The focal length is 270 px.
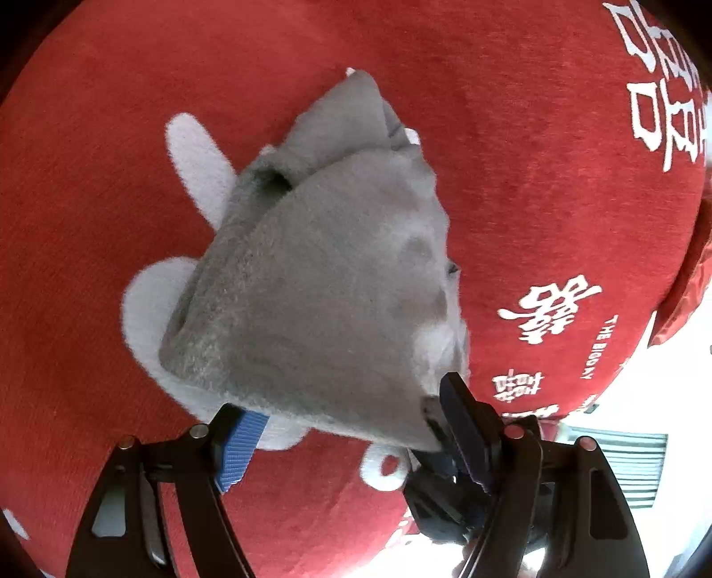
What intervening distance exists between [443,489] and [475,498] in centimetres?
2.3

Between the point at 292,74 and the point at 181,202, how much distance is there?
0.12 metres

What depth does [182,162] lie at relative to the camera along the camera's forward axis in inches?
3.08

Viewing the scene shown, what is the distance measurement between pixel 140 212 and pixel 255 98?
8.5 cm

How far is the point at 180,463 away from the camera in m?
0.06

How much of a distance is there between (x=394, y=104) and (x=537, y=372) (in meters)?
0.65

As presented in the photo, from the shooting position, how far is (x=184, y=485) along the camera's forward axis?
0.161 ft

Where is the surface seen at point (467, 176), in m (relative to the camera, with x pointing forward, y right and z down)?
(0.251, 0.116, -0.134)

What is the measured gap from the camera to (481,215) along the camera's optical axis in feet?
0.93

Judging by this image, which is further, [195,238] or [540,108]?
[540,108]

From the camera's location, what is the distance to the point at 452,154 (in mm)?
237

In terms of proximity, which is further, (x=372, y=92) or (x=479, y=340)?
(x=479, y=340)

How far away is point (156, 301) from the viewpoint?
2.97 inches

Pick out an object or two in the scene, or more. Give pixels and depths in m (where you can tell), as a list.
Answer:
- red cloth [512, 134]: 0.195 m
- small grey fleece garment [321, 285]
- slatted grille [623, 463]

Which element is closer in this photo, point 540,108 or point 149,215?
point 149,215

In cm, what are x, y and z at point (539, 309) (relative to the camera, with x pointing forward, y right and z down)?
(37.8, 29.9, 1.2)

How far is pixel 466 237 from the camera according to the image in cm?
31.6

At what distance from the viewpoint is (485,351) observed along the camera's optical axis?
0.51 meters
